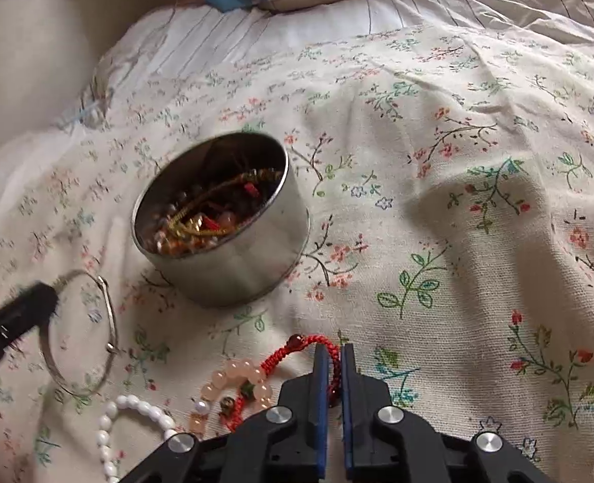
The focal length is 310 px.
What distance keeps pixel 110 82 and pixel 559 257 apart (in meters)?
0.793

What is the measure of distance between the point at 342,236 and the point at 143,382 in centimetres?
14.1

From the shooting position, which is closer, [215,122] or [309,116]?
[309,116]

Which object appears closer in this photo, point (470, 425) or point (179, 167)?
point (470, 425)

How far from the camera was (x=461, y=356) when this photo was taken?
0.342 feet

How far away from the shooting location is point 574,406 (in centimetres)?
6.3

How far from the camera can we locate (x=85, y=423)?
136 mm

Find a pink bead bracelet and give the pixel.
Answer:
(239, 380)

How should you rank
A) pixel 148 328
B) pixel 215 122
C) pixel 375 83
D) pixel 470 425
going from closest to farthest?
1. pixel 470 425
2. pixel 148 328
3. pixel 375 83
4. pixel 215 122

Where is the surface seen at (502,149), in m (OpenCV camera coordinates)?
(0.103, -0.051, 0.132)

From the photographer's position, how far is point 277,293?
16.2cm

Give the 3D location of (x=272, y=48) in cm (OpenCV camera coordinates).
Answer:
(-5.5, -35.7, 49.8)

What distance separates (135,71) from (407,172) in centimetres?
64.3

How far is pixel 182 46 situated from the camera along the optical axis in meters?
0.578

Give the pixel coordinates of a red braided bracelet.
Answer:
(300, 354)

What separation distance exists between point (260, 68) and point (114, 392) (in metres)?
0.442

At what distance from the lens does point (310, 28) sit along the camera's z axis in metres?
0.509

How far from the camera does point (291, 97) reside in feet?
0.917

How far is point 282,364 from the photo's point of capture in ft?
0.433

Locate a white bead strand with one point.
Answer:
[130, 403]
